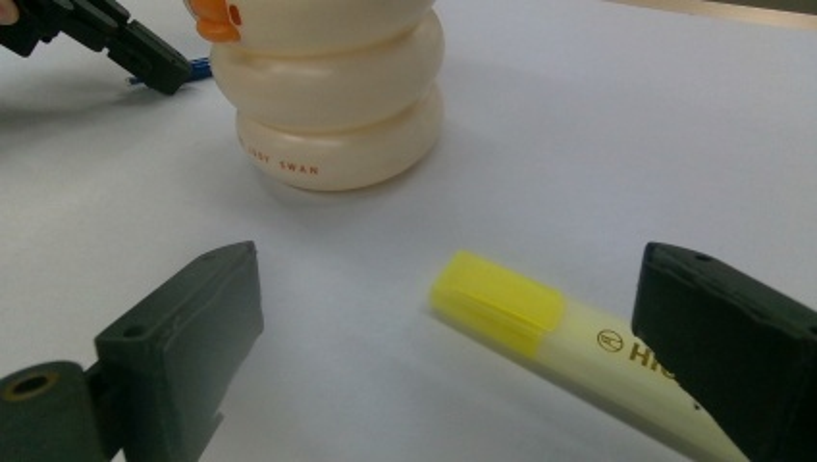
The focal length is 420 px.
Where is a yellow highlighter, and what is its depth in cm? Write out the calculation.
Location: (579, 351)
Endpoints: (578, 394), (618, 320)
Apparent size = √((618 − 578)² + (394 − 320)²) = 84 px
Real size ≈ 2.6 cm
Distance from the camera = focal length × real size ÷ apparent size = 420 × 2.6 ÷ 84 = 13.0 cm
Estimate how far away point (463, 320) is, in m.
0.140
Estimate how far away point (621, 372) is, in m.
0.120
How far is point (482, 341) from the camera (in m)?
0.141
